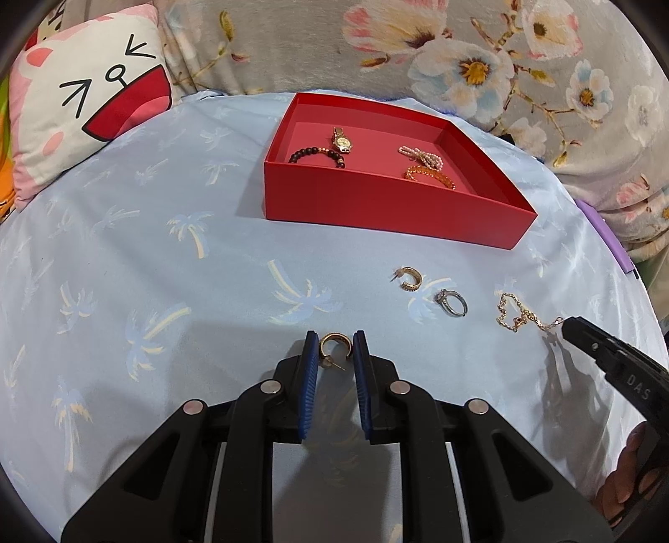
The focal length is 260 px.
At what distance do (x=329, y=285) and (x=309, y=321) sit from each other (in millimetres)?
28

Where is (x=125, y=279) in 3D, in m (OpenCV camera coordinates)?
(-0.139, 0.006, 0.130)

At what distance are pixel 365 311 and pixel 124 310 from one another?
0.491 ft

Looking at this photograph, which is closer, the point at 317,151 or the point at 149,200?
the point at 149,200

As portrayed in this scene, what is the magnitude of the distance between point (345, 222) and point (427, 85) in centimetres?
42.5

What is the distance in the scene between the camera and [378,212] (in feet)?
0.608

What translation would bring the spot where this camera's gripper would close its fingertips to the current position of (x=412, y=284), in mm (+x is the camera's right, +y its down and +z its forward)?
(52, -26, 38)

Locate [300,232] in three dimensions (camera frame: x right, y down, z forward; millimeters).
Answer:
(-25, -28, 183)

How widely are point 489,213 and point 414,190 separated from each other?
0.248 ft

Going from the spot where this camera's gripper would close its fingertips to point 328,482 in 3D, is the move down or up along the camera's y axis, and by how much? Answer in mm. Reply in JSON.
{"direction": "down", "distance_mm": 59}

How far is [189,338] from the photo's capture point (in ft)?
0.386

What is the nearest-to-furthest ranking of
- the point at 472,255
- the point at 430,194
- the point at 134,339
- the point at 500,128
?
the point at 134,339
the point at 430,194
the point at 472,255
the point at 500,128

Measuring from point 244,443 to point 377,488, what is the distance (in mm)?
78

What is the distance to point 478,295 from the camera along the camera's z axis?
17.2cm

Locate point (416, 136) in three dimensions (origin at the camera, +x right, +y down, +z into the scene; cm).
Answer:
(13.0, -21.4, 35.4)

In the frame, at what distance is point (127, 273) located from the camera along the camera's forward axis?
0.133m

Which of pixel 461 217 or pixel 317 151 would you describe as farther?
pixel 317 151

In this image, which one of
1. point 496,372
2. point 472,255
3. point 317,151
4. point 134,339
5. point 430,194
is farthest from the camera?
point 317,151

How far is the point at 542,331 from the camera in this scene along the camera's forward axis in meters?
0.158

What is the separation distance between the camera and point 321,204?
7.02 inches

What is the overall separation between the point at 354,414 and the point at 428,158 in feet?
0.980

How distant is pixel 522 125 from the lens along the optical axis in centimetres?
40.4

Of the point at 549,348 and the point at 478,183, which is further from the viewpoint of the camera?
the point at 478,183

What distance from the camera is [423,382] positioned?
0.124 meters

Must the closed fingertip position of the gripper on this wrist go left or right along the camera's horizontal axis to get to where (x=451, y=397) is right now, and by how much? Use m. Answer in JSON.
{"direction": "right", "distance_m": 0.065}

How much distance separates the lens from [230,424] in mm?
56

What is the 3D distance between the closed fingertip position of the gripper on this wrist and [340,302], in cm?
2.6
